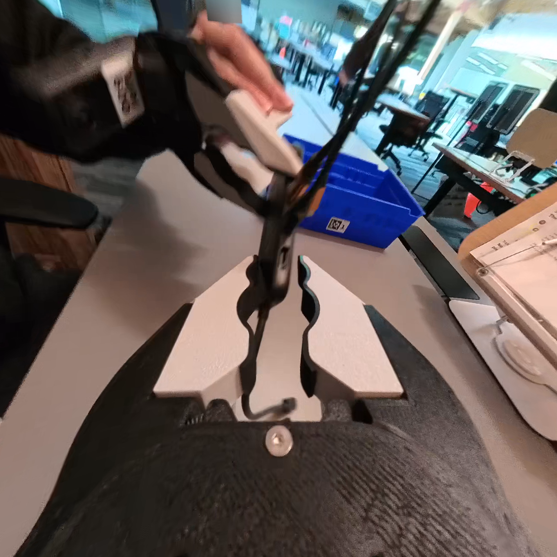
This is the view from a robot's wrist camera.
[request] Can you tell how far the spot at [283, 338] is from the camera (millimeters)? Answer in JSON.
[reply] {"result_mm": 296}
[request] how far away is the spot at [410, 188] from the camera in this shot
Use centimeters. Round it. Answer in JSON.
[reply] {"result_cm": 335}
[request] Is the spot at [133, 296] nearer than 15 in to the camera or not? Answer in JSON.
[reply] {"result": true}
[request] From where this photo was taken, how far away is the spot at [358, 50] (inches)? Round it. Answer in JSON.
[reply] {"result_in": 80}
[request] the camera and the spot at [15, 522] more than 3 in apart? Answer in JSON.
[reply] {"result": true}
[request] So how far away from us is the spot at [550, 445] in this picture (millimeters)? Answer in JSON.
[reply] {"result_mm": 301}
